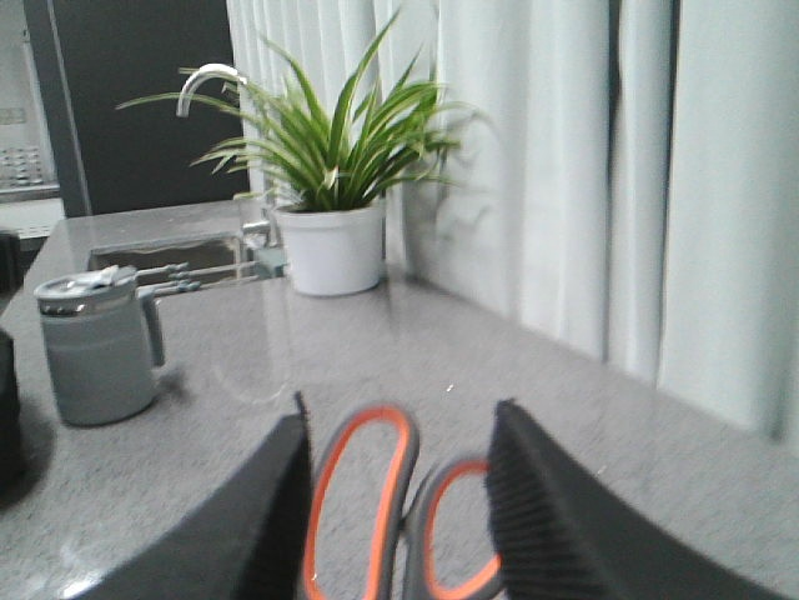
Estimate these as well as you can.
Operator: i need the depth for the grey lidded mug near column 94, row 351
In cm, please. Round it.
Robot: 56 cm or so.
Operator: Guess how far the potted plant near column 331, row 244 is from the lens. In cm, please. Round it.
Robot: Estimated at 93 cm.
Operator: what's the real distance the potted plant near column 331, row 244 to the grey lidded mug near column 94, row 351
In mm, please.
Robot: My estimate is 423 mm.
